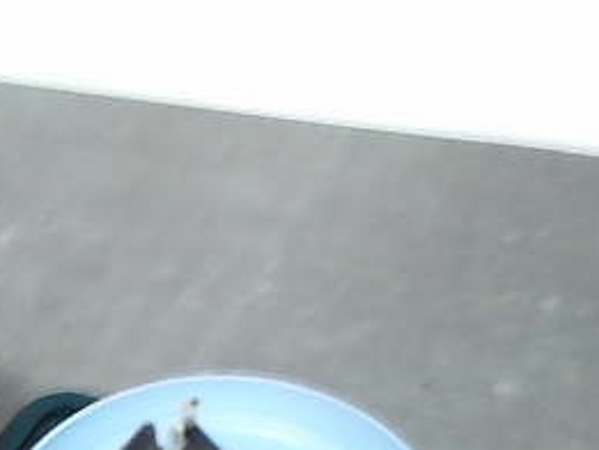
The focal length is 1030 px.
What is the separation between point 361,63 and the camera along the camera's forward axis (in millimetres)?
791

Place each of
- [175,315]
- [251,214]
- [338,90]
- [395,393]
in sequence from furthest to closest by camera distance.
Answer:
[338,90]
[251,214]
[175,315]
[395,393]

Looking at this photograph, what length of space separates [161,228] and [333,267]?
0.391ft

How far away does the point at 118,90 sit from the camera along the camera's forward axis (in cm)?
85.6

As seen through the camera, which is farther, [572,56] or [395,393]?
[572,56]

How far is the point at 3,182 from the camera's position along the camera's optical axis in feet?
2.385

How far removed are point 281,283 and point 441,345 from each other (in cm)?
10.6

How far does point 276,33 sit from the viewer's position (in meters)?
0.796

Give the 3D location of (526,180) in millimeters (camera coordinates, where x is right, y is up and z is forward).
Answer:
(156, 31, 748)

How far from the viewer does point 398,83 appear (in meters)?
0.792

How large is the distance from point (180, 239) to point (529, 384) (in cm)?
23.7

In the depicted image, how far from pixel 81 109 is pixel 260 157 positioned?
16.6cm

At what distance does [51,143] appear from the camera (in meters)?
0.779

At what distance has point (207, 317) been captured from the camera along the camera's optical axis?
606 mm

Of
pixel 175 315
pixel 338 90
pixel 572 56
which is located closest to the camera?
pixel 175 315

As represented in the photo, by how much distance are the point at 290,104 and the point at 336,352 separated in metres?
0.293

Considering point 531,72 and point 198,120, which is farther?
point 198,120

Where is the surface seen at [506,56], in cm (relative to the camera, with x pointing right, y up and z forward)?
(14.4, 11.9, 76.1)

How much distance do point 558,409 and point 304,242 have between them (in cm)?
19.7

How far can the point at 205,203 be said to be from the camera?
0.713 metres

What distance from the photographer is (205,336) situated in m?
0.591

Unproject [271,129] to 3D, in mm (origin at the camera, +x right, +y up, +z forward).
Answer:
(-21, 74, 805)

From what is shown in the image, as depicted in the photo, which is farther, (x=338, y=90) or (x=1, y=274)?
(x=338, y=90)
